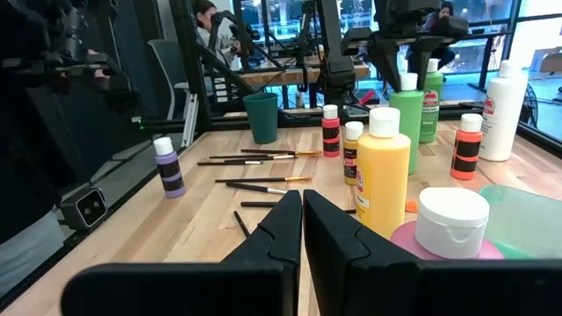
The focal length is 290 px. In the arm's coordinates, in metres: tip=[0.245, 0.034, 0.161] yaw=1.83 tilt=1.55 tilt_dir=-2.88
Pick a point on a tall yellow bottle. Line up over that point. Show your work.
Tall yellow bottle: pixel (383, 145)
Spot straight below the gripper: below the image
Error right in the image ≈ 0.078 m
Error up in the image ≈ 0.150 m
Image right, in the arm's axes = (cos(yaw), sin(yaw)) = (cos(1.83), sin(1.83)) = (-0.256, 0.967)
Image up, in the arm's axes = (-sin(yaw), cos(yaw)) = (-0.967, -0.256)
Move = error right · image right + error up · image up = 0.078 · (-0.256, 0.967) + 0.150 · (-0.967, -0.256) = (-0.165, 0.037) m
Goal = tip + move = (0.245, 0.034) + (-0.165, 0.037) = (0.080, 0.071) m
Length of the move = √((-0.165)² + 0.037²) = 0.169 m
Already lined up (within 0.02 m)? 0.169 ≥ 0.02, so no
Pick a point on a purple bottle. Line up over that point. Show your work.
Purple bottle: pixel (167, 156)
Spot straight below the gripper: below the image
Error right in the image ≈ -0.205 m
Error up in the image ≈ 0.330 m
Image right, in the arm's axes = (cos(yaw), sin(yaw)) = (cos(1.83), sin(1.83)) = (-0.256, 0.967)
Image up, in the arm's axes = (-sin(yaw), cos(yaw)) = (-0.967, -0.256)
Move = error right · image right + error up · image up = -0.205 · (-0.256, 0.967) + 0.330 · (-0.967, -0.256) = (-0.267, -0.283) m
Goal = tip + move = (0.245, 0.034) + (-0.267, -0.283) = (-0.022, -0.249) m
Length of the move = √((-0.267)² + (-0.283)²) = 0.389 m
Already lined up (within 0.02 m)? 0.389 ≥ 0.02, so no
